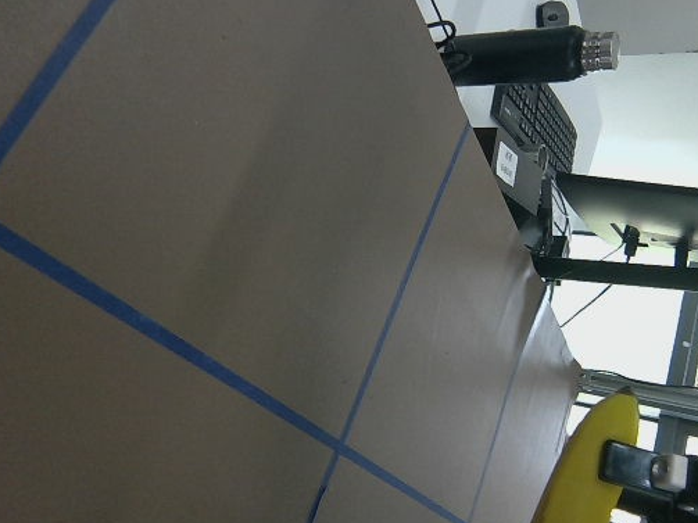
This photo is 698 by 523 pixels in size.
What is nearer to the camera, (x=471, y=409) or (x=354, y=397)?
(x=354, y=397)

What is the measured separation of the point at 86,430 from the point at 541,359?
84.6 cm

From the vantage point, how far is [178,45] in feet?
1.31

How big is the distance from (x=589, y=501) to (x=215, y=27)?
36.0cm

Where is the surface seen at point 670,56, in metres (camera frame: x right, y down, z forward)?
(1.062, -0.679, 2.075)

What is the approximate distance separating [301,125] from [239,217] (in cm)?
9.5

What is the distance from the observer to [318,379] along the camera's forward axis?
1.819 ft

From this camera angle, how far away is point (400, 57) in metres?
0.61

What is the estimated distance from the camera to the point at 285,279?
503 mm

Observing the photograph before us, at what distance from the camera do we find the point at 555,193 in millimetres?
1359

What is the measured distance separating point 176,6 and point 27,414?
0.810 feet

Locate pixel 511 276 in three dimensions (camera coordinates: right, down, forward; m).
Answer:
(0.232, 0.022, 0.909)

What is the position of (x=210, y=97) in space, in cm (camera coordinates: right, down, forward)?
(-8.9, -10.6, 42.3)

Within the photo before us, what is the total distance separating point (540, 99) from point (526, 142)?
0.11 m

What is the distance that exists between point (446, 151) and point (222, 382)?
0.37 metres

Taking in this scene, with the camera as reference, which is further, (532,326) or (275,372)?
(532,326)

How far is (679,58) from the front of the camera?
2.07 m

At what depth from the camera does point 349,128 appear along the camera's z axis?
0.55m

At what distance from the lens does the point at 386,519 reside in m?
0.69

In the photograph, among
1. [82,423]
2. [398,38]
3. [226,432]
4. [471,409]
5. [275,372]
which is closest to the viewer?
[82,423]

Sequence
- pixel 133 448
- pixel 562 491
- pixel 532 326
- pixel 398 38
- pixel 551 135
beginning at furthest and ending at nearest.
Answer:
pixel 551 135 > pixel 532 326 > pixel 398 38 > pixel 133 448 > pixel 562 491

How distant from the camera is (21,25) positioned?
1.053ft

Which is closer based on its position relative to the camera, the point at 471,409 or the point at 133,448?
the point at 133,448
